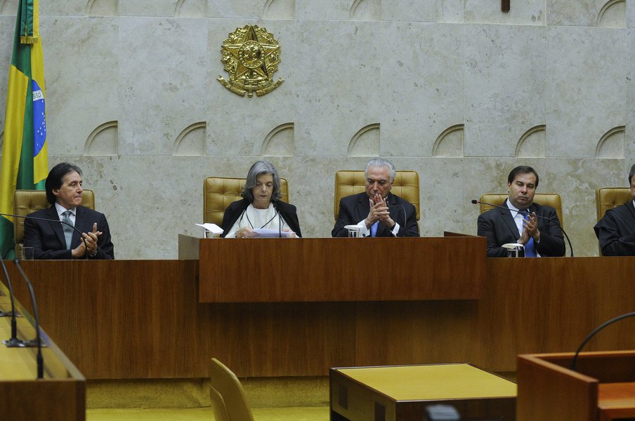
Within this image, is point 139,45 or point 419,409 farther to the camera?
point 139,45

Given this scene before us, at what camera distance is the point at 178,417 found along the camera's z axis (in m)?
7.91

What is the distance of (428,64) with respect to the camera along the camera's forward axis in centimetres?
1255

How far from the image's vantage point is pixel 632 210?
1034 cm

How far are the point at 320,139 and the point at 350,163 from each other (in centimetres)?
28

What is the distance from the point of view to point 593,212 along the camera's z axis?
1296cm

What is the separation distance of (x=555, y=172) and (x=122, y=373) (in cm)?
570

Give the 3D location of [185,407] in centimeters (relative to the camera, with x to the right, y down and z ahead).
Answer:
(-64, 96, 821)

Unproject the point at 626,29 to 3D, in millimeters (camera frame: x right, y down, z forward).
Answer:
(2386, -1398, 12961)

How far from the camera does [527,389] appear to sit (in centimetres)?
375

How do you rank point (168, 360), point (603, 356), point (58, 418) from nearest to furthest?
point (58, 418) < point (603, 356) < point (168, 360)

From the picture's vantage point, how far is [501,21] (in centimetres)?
1273

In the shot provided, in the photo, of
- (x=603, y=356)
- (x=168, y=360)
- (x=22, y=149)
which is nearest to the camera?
(x=603, y=356)

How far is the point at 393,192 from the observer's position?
35.2ft

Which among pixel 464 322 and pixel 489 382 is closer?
pixel 489 382

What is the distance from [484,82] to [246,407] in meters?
9.30

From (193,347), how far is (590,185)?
5.56 m

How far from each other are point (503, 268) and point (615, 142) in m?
4.83

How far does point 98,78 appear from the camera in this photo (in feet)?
39.2

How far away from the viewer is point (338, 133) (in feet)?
40.6

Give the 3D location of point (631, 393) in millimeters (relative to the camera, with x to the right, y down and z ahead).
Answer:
(680, 399, 3639)

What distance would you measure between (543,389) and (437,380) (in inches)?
67.2

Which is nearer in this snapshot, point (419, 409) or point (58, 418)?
point (58, 418)
